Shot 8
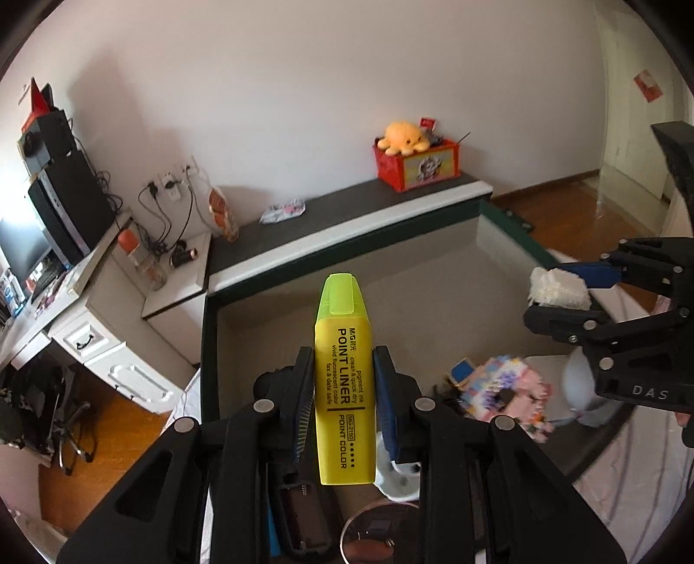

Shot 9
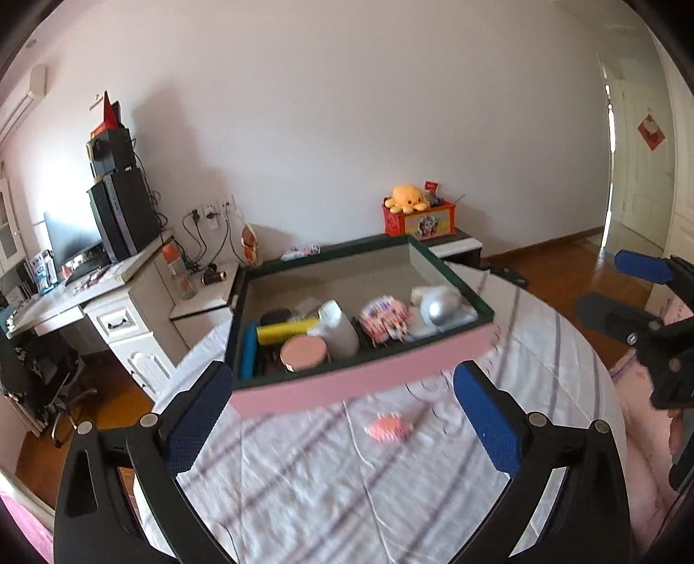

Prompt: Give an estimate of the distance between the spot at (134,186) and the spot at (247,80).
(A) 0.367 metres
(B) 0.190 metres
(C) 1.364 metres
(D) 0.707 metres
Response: D

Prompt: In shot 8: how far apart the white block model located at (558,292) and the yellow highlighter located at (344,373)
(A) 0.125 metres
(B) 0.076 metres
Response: A

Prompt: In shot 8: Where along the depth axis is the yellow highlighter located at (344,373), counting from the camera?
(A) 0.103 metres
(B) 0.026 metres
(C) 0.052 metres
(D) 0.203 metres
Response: A

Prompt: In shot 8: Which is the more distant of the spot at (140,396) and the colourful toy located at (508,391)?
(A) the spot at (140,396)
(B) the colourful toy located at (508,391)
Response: A

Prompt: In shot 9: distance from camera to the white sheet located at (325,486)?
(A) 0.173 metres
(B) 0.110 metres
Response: A

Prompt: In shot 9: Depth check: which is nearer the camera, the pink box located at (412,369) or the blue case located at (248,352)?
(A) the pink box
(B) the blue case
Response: A

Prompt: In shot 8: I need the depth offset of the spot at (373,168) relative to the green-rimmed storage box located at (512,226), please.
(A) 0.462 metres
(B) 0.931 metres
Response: B

